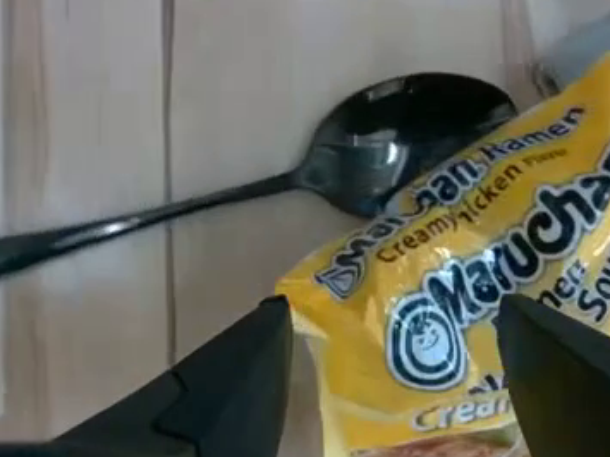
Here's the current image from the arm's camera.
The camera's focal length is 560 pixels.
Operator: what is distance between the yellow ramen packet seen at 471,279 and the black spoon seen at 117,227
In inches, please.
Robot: 4.0 in
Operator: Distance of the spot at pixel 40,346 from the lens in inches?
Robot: 6.5 in
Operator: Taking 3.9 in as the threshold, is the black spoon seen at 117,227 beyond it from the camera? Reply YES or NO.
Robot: YES
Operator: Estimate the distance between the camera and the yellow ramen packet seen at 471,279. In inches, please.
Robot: 5.4 in
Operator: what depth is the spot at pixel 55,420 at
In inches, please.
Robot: 6.5 in
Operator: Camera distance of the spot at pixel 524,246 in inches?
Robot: 5.6 in
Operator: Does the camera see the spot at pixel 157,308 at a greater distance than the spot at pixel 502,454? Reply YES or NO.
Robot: YES
